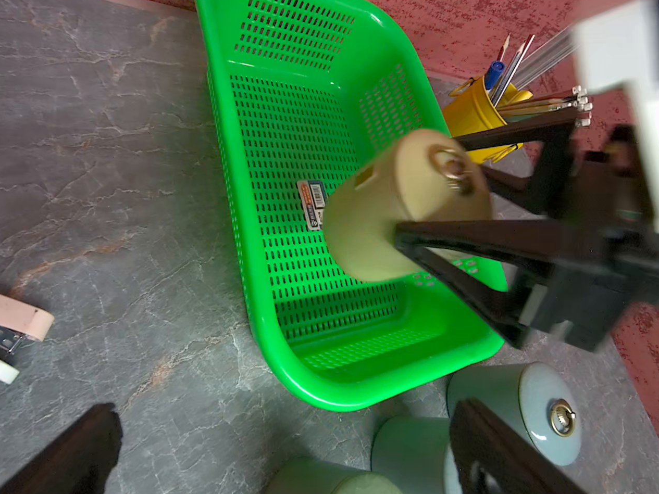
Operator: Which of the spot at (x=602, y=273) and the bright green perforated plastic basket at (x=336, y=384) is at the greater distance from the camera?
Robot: bright green perforated plastic basket at (x=336, y=384)
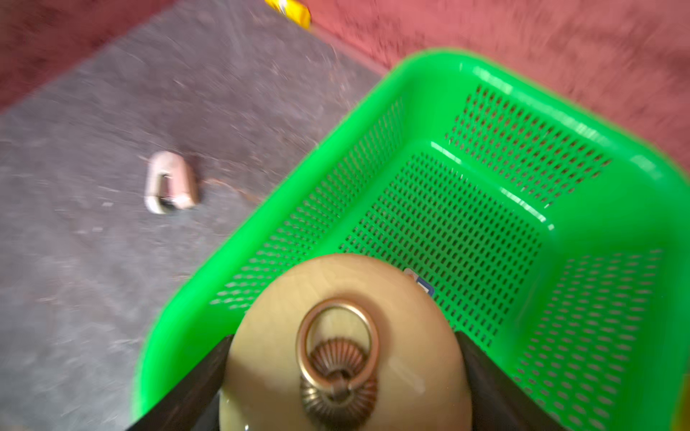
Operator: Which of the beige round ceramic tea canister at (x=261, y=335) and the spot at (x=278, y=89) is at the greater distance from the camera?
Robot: spot at (x=278, y=89)
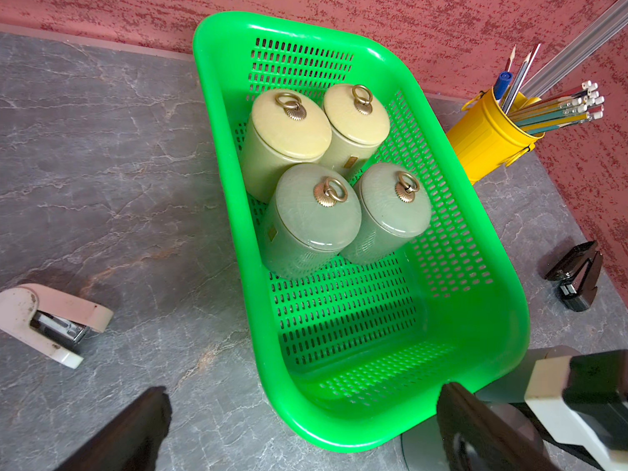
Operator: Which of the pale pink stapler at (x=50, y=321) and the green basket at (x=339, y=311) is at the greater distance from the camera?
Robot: green basket
